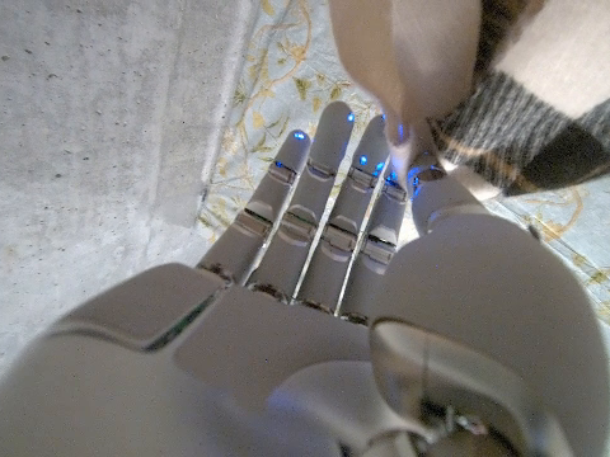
What is the true 3D distance from pixel (55,188) to pixel (113,183), in cm? Round it. Just the number. -> 11
For this image, determine the depth of pixel (159,146). Give it in cm. Round it. Just the number. -> 77
Say how far pixel (159,146) is from pixel (327,94). Give it in cm. Round it. Just the number. -> 44
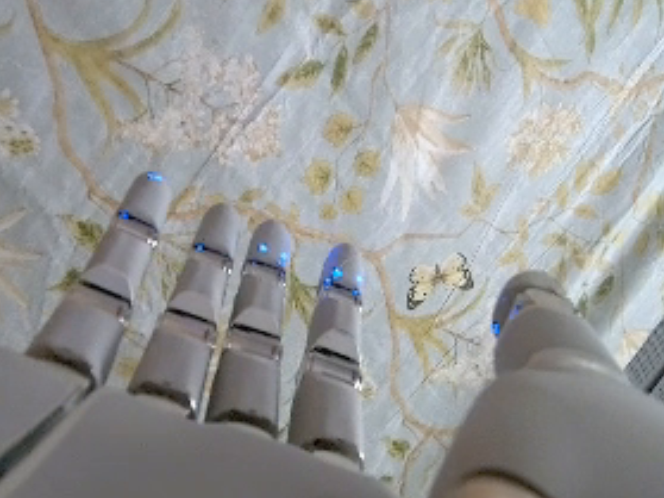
What is the true 3D distance from pixel (574,258) to pixel (503,60), in cm? Round it. Just the number. -> 23
For this image, determine the depth of pixel (424,63). Give it in cm. Round it. Just the number. -> 57
Say how far pixel (127,44) is from pixel (489,103). Give it in cm. Round it. Just the number. -> 37
